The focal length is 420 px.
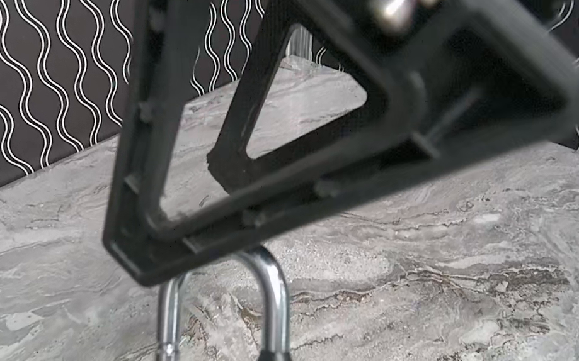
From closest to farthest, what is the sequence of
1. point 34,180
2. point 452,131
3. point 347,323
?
point 452,131 < point 347,323 < point 34,180

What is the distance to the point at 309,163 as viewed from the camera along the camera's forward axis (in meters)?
0.068

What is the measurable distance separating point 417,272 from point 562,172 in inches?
10.43

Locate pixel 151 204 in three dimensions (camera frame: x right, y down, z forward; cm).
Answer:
(-2.8, 0.4, 8.0)

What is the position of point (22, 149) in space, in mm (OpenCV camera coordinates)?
(-382, -43, 558)

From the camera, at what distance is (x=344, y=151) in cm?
6.5

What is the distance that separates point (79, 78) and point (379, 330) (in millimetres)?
515

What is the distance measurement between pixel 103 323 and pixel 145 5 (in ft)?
1.196

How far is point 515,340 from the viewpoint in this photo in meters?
0.383

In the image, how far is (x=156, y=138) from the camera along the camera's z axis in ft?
0.248

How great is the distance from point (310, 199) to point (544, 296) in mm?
432

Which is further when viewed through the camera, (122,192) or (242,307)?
(242,307)

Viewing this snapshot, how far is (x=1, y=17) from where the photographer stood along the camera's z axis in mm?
496

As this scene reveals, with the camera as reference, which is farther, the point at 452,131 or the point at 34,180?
the point at 34,180

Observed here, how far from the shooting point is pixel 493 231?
0.492m

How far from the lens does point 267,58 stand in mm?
157

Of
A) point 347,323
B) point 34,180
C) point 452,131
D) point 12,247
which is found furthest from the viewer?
point 34,180

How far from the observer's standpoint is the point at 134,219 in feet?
0.266

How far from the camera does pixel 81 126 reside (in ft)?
2.024

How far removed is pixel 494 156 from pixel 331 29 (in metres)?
0.027

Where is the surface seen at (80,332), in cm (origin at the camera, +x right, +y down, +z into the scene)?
(-19.3, 13.0, 35.1)

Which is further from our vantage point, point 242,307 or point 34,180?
point 34,180

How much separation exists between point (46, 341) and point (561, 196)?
574 mm
